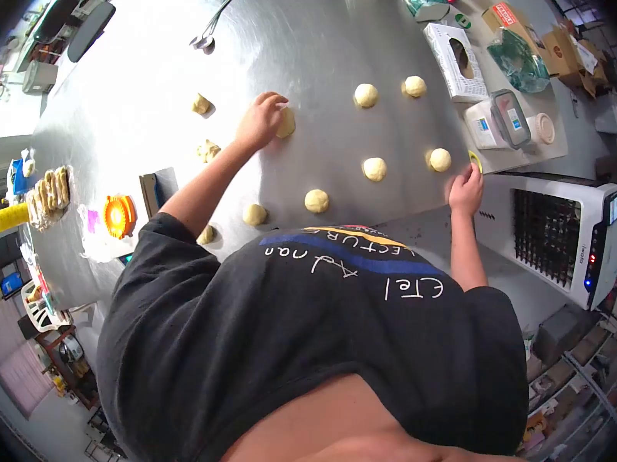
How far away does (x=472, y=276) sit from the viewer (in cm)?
33.7

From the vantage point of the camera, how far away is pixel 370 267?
214mm

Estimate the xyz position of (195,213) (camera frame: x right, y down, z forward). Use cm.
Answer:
(-17.4, -2.7, 33.7)

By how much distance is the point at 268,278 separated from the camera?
0.175 m

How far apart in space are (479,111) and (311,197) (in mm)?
435

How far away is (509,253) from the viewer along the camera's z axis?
902mm

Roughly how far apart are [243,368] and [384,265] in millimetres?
156

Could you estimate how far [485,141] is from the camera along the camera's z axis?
41.3cm

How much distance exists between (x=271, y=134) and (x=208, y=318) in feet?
1.091

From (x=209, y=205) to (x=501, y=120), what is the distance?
58.0cm

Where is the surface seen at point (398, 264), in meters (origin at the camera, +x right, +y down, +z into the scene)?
(0.087, 0.032, 0.218)

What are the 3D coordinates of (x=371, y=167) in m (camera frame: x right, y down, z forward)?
(0.120, -0.123, 0.431)

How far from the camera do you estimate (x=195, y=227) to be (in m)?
0.349

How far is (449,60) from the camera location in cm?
37.1

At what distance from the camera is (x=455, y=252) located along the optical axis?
40.0cm

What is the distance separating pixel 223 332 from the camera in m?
0.138

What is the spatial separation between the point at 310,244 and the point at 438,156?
0.370 meters
